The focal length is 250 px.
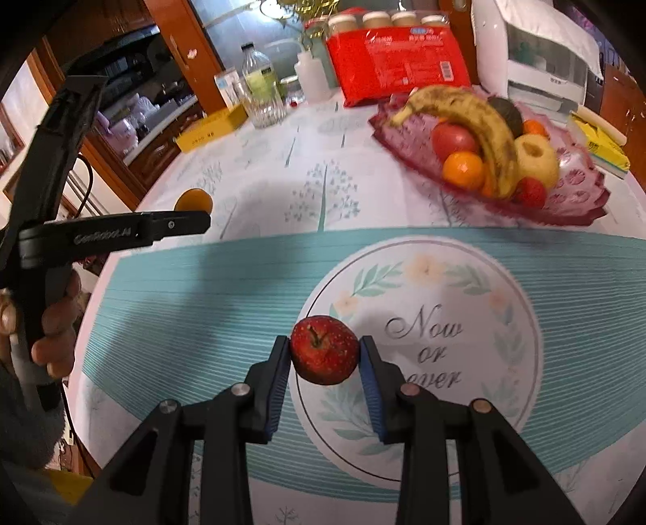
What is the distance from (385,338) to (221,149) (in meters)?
0.50

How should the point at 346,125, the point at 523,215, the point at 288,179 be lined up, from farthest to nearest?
the point at 346,125 → the point at 288,179 → the point at 523,215

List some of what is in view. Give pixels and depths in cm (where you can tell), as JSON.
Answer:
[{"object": "spotted banana", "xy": [477, 121], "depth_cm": 15.6}, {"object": "tablecloth", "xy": [250, 194], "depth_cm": 31.3}, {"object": "purple glass fruit dish", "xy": [582, 202]}, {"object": "small red apple", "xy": [324, 349], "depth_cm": 10.5}, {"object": "tomato-like red fruit", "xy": [452, 139], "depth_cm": 19.3}, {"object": "yellow apple", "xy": [537, 155]}]

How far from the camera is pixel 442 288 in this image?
182 millimetres

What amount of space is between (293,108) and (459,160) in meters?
0.45

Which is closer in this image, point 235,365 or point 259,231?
point 235,365

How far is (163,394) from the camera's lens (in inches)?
7.60

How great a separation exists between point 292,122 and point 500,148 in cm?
39.2

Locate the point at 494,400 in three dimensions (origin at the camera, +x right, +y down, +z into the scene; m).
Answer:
(0.121, 0.087, 0.127)

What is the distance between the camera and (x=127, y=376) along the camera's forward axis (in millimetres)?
215

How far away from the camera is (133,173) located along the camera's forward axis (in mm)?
961

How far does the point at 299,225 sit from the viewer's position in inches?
10.08

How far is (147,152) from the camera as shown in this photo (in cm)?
102.6

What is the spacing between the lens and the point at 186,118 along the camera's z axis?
1263 mm

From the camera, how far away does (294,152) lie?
1.129ft

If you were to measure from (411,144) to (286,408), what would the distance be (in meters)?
0.29

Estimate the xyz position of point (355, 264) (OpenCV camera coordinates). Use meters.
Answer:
(0.027, -0.011, 0.214)

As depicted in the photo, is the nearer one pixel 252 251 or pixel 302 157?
pixel 252 251
